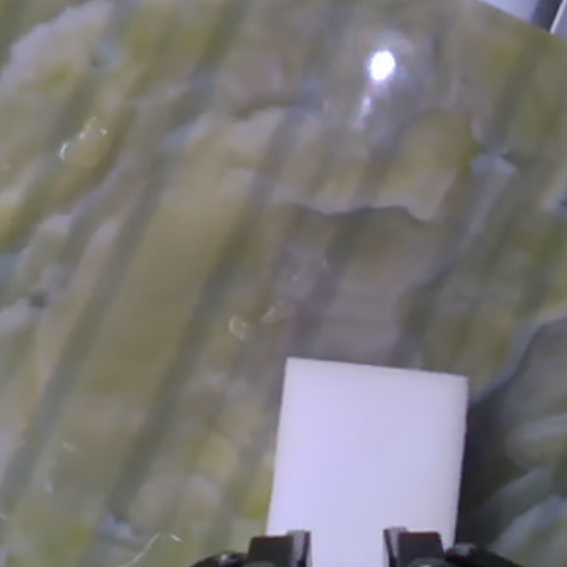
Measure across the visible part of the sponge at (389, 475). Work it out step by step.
True size: about 6.9 cm
Endpoints: (272, 464), (460, 483)
Size in the image = sqrt((460 - 272)^2 + (483 - 464)^2) = 189 px
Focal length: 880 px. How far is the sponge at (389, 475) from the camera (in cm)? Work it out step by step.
Distance from the camera = focal length * true size / size in the image = 880 * 6.9 / 189 = 32.1 cm
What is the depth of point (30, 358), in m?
0.349
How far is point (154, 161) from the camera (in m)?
0.359
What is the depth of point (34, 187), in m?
0.355
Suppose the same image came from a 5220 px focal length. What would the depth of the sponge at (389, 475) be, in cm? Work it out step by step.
Distance from the camera = focal length * true size / size in the image = 5220 * 6.9 / 189 = 190.6 cm
